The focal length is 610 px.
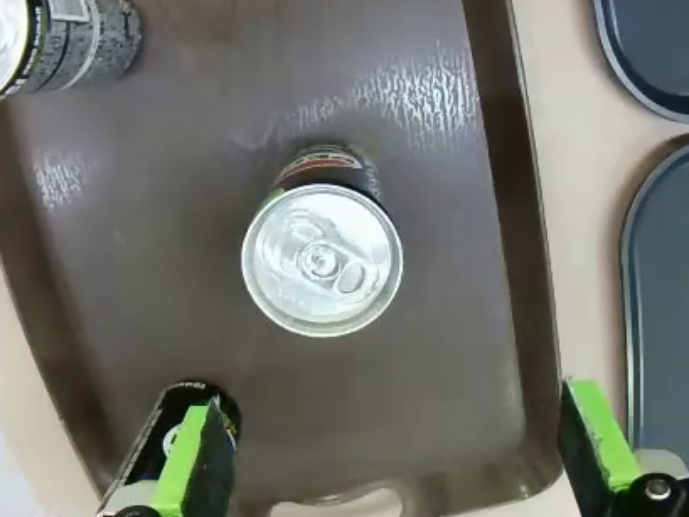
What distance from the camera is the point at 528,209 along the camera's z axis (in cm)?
29.7

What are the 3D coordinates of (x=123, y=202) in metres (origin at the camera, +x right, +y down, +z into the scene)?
(-0.118, -0.028, 0.311)

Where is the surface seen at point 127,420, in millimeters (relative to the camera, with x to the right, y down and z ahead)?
(-135, 101, 354)

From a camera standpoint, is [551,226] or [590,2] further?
[551,226]

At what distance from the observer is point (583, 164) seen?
0.984ft

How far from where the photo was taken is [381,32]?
28.1 centimetres

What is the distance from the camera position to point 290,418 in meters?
0.35

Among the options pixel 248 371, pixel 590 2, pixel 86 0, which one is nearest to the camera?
pixel 86 0

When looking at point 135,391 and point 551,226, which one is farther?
point 135,391

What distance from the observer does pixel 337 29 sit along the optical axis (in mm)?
281

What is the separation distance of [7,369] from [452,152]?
306 mm

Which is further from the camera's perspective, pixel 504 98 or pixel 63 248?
pixel 63 248

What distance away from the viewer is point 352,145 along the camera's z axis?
0.978 feet

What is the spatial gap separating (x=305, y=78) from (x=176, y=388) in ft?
0.60

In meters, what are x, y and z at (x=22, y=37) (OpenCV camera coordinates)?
(-0.109, -0.071, 0.175)

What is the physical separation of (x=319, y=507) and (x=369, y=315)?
0.720 feet

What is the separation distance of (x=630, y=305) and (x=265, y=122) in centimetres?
22.4

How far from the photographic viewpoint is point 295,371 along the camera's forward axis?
1.107 feet

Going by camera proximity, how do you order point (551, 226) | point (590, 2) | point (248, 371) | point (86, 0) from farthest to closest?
point (248, 371) > point (551, 226) > point (590, 2) > point (86, 0)

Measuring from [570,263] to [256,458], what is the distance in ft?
0.71

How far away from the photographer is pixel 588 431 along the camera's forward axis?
0.368ft

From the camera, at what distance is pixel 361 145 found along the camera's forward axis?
0.30 meters

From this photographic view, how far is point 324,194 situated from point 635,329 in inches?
9.23
